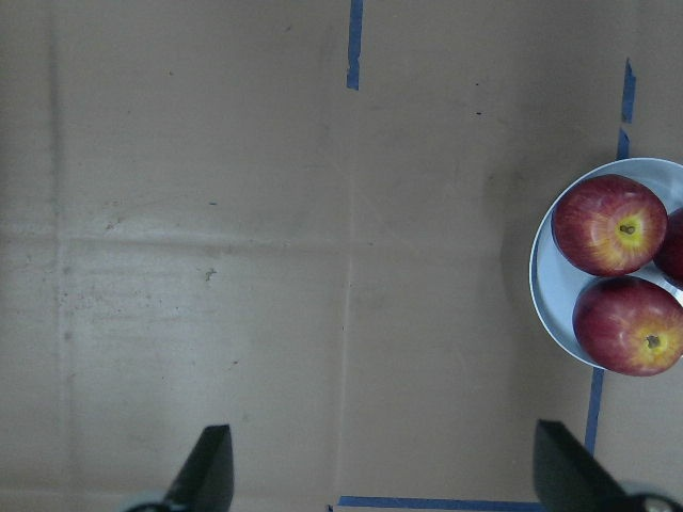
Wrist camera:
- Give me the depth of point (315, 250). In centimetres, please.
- 43.2cm.
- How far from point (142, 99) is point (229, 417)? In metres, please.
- 0.287m.
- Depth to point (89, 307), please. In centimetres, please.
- 43.4cm.
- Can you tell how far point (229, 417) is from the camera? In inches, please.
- 17.7in.
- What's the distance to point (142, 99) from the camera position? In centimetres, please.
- 41.4cm.
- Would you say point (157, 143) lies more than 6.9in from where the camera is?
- Yes.
